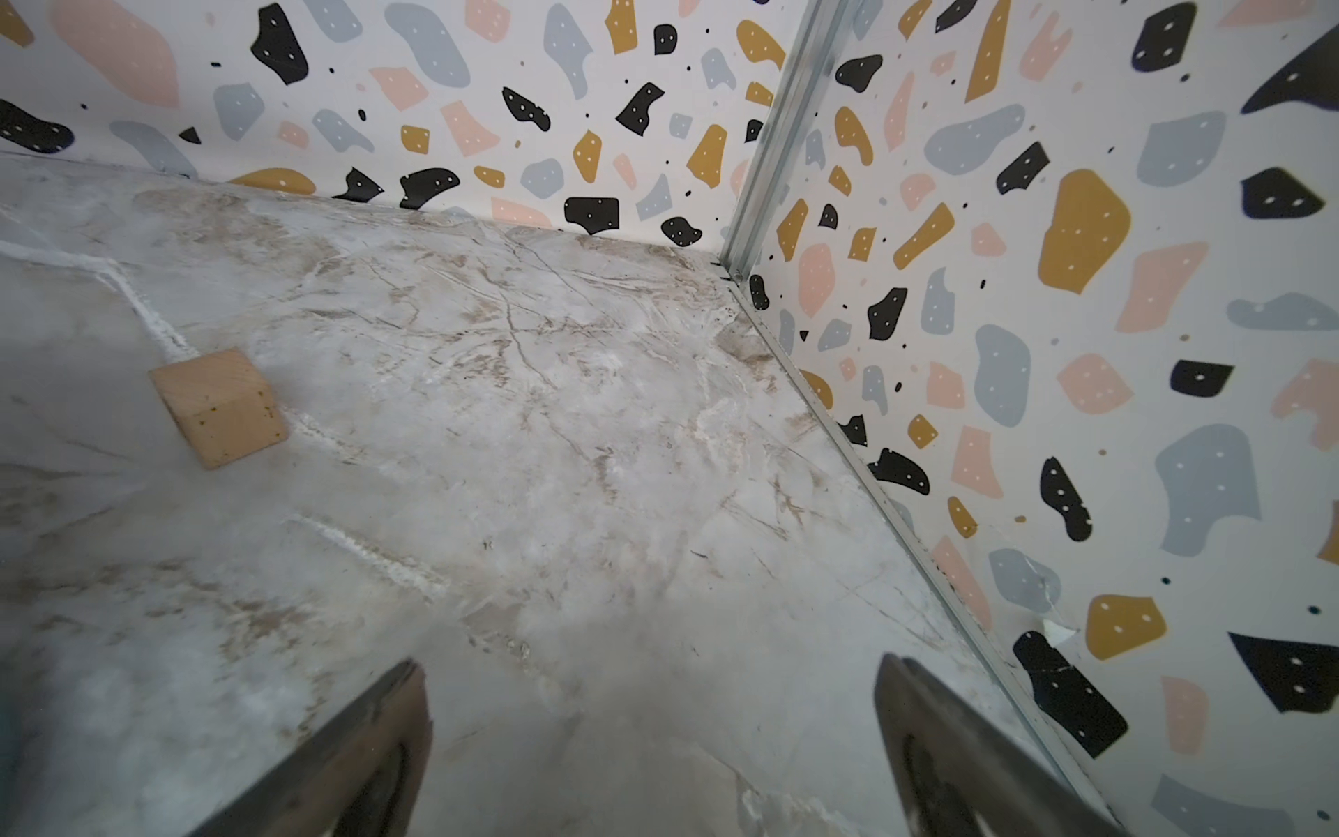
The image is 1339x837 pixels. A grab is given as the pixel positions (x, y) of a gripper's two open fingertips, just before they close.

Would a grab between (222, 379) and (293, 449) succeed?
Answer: Yes

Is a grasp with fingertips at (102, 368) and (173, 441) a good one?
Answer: No

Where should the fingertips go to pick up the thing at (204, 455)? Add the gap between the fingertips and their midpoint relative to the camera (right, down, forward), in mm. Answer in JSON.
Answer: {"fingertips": [[93, 455], [334, 395]], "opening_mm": 78, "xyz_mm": [-184, 2, 200]}

